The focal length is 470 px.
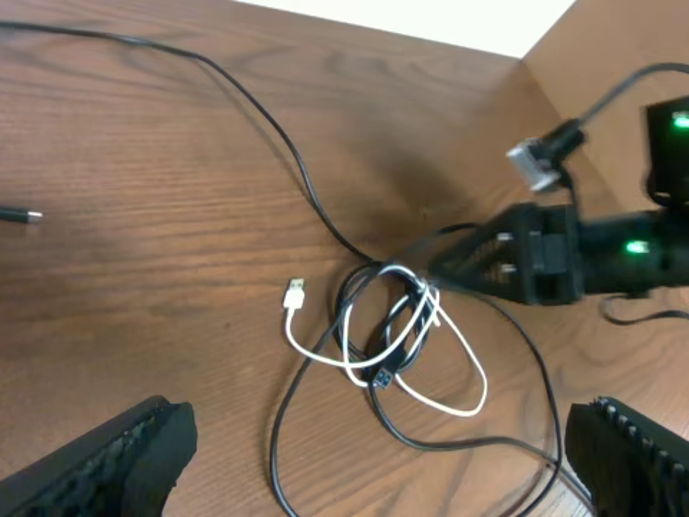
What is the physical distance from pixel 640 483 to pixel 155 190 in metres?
0.37

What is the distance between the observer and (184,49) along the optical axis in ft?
1.53

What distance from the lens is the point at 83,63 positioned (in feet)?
1.31

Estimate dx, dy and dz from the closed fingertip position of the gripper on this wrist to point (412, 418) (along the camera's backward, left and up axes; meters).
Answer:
(-0.295, -0.050, -0.101)

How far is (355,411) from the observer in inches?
14.44

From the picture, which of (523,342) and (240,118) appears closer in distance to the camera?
(240,118)

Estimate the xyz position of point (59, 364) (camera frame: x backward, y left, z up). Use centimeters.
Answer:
(-28.7, 16.7, -6.2)

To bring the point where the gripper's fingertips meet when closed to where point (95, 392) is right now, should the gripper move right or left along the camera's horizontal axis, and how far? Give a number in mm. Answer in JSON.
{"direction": "left", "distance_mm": 155}

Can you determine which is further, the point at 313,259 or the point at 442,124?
the point at 442,124

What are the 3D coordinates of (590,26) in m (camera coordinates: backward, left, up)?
(-0.831, -0.461, 0.435)

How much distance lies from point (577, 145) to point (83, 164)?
36.6cm

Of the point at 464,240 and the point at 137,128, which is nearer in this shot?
the point at 464,240

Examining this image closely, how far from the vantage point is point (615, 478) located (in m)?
0.07

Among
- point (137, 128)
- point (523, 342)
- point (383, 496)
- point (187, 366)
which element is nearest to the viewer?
point (187, 366)

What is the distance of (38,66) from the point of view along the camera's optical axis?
378 mm

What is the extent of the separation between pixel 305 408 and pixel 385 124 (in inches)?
14.64

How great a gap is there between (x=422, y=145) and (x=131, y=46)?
0.34 m

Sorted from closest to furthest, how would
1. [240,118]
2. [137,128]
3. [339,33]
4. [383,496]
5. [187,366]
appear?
1. [187,366]
2. [383,496]
3. [137,128]
4. [240,118]
5. [339,33]

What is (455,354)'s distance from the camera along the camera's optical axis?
45.0 centimetres

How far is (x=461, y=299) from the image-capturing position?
19.37 inches

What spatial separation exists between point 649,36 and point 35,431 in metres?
0.98

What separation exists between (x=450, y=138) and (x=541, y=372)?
337mm

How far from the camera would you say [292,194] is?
1.459ft

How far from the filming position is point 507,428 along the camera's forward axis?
435mm

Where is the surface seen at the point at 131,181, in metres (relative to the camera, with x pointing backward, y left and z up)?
(-0.368, 0.161, 0.058)

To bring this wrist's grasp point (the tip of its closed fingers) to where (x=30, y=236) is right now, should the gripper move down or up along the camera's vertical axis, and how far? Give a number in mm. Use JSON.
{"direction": "up", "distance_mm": 48}

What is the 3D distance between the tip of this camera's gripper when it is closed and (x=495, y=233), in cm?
23.7
